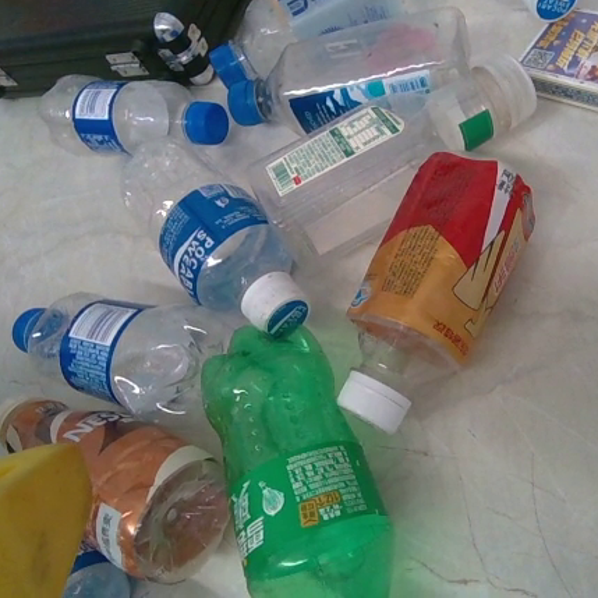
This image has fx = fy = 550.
Which way, right or left, should the view swing so the shot moves off the red-and-orange bottle located at (448, 271) and onto the green bottle located at (294, 487)?
Answer:
left
Which sits closer to the frame's left border: the green bottle located at (294, 487) or the red-and-orange bottle located at (448, 271)?
Answer:
the green bottle
